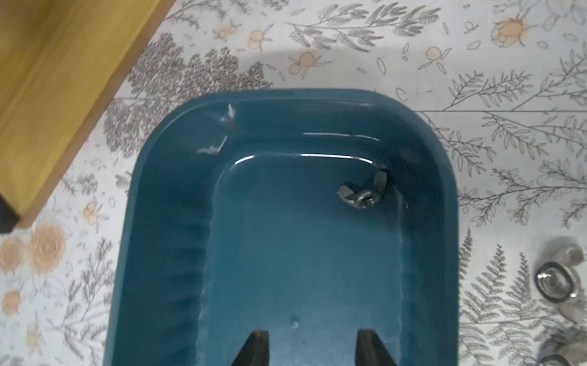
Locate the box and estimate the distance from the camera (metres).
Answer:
[157, 283], 0.172 metres

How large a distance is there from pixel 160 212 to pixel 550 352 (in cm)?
23.4

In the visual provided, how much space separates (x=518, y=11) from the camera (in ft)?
0.57

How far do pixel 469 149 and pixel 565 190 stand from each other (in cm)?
5.6

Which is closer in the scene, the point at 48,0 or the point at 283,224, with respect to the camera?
the point at 283,224

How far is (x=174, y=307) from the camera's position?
0.602ft

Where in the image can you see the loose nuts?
(564, 283)

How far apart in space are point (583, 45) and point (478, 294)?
6.13 inches

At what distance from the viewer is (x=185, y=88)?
0.24m

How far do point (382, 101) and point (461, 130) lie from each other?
0.270 ft

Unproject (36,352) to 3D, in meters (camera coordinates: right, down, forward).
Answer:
(-0.212, 0.131, 0.244)

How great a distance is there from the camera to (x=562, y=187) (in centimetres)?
15.4

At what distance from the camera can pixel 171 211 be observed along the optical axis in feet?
0.59

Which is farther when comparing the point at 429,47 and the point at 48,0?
the point at 48,0

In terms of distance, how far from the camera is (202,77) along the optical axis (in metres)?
0.23

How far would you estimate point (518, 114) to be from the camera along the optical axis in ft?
0.54

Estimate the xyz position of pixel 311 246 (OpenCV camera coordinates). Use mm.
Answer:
(12, 40, 188)

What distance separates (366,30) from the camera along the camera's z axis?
0.658 ft
